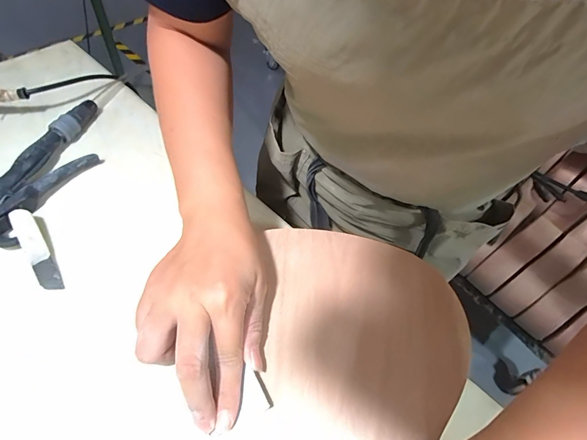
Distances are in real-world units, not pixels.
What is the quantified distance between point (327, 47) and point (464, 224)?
0.949ft

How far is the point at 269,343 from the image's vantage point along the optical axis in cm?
24.3

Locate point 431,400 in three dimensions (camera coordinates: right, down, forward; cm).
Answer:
(9.3, 12.3, 23.3)

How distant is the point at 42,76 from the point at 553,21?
2.072 ft

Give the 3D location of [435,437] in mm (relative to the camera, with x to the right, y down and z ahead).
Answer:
(91, 140, 221)

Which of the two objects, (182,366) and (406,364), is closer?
(182,366)

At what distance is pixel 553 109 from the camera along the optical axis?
0.517 feet

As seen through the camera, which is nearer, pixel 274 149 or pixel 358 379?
pixel 358 379

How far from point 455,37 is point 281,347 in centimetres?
20.9

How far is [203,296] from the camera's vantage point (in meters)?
0.21

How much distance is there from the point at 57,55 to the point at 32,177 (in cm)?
28.8

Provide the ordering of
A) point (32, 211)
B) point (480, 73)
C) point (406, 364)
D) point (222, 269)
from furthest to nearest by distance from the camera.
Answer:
point (32, 211), point (406, 364), point (222, 269), point (480, 73)

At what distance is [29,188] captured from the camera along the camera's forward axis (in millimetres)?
365

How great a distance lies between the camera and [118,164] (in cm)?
43.5

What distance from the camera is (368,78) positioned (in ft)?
0.59

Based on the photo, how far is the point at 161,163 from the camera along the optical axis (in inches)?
18.27

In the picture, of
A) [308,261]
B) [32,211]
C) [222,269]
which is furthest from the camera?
[32,211]

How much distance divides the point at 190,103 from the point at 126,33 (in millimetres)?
1927

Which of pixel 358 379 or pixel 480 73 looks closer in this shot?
pixel 480 73

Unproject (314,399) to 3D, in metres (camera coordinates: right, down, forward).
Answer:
(0.013, 0.119, 0.225)

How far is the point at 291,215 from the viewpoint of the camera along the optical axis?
52.9cm

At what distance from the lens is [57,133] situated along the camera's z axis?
0.42m

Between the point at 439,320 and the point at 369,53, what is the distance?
0.676 feet
